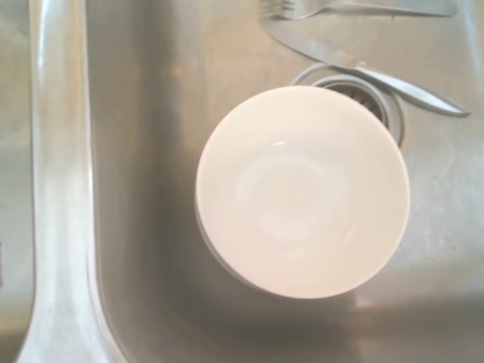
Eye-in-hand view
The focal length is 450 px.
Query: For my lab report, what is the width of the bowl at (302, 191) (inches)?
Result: For the bowl at (302, 191), the width is 6.0 inches.
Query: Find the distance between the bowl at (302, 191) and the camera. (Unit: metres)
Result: In camera coordinates, the bowl at (302, 191) has a depth of 0.351 metres.
